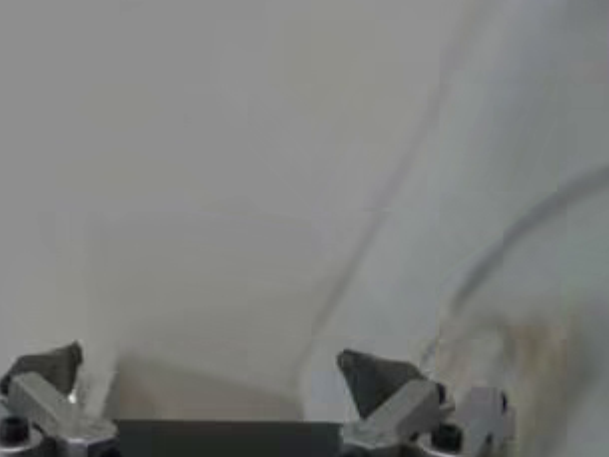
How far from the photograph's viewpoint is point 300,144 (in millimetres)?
683

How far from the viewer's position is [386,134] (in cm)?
69.7

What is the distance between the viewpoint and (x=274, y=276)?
70.3 centimetres

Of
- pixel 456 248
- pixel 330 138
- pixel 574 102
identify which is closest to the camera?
pixel 574 102

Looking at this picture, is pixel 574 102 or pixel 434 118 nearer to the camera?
pixel 574 102

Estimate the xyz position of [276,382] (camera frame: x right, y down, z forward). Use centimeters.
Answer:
(-3.3, 16.6, 72.7)

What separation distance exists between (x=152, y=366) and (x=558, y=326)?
0.433 m

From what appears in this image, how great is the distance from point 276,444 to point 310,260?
1.772 ft

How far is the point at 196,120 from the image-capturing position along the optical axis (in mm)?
659

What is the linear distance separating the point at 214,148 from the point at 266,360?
0.234 meters

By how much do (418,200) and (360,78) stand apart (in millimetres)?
151

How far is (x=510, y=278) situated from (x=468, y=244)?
63 mm

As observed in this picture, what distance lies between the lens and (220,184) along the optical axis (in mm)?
675

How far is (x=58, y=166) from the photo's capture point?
64.2cm

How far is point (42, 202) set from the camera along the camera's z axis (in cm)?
64.6

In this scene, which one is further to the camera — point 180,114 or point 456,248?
point 180,114

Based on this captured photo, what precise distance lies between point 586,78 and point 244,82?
1.056 feet

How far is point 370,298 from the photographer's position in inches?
25.11

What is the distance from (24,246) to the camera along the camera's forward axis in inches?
25.60

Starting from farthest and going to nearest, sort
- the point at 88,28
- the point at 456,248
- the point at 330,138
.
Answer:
1. the point at 330,138
2. the point at 88,28
3. the point at 456,248

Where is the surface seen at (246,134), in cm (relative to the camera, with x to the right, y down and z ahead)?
(-6.0, -9.6, 67.1)

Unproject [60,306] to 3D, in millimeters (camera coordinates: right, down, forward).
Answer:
(-257, 83, 668)

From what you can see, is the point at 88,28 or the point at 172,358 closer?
the point at 88,28
